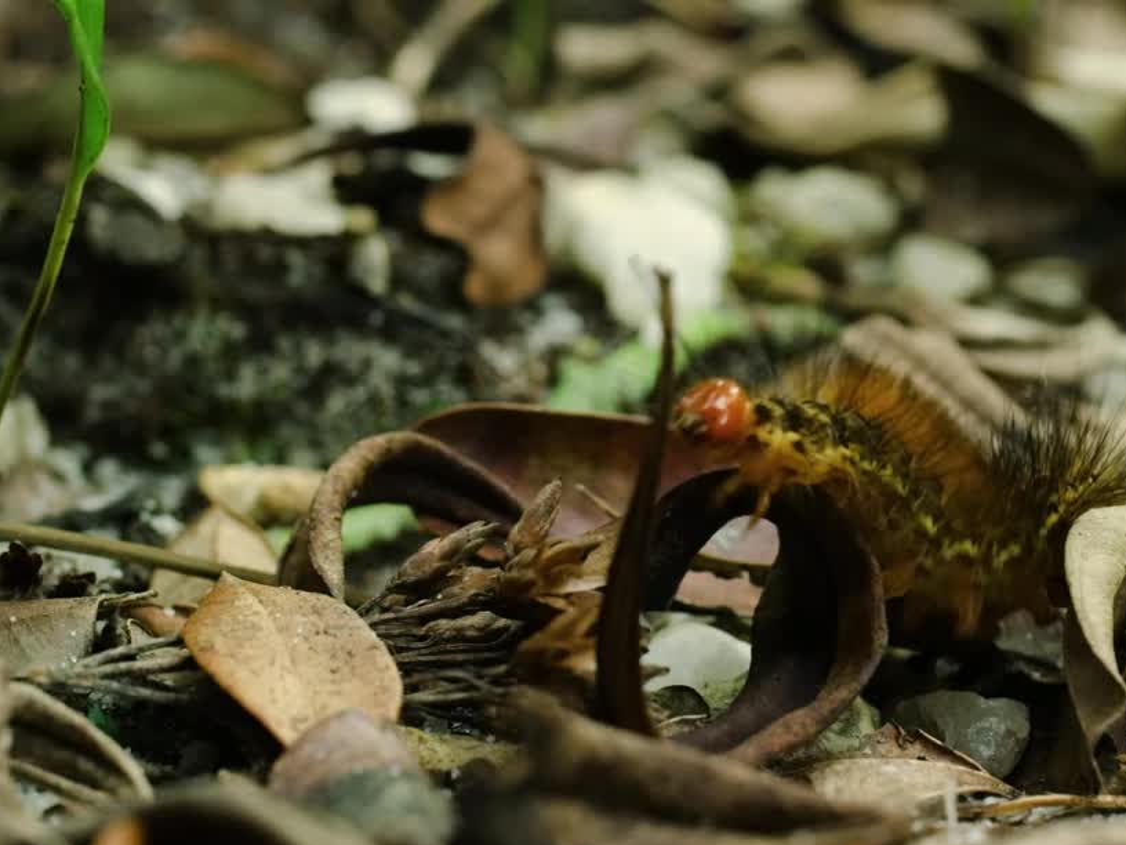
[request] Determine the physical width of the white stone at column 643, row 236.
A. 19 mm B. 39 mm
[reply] A
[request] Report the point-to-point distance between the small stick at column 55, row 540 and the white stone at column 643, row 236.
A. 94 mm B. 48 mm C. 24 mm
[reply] A
